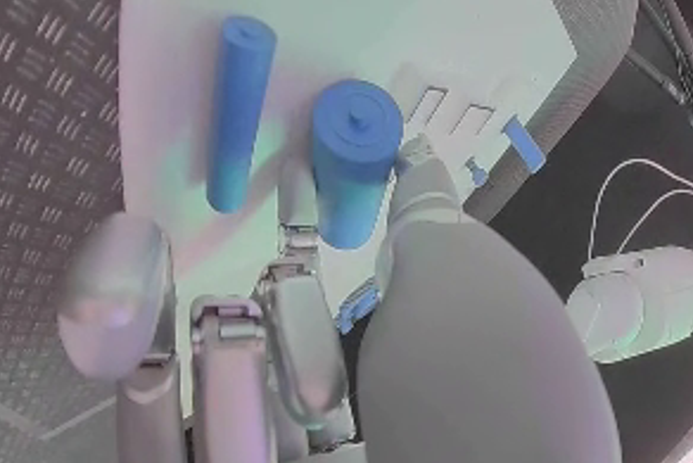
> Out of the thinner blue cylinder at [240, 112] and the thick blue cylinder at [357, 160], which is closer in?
The thinner blue cylinder.
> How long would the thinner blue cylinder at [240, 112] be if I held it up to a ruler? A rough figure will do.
5 cm.
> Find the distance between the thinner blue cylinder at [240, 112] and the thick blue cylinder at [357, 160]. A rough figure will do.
4 cm.
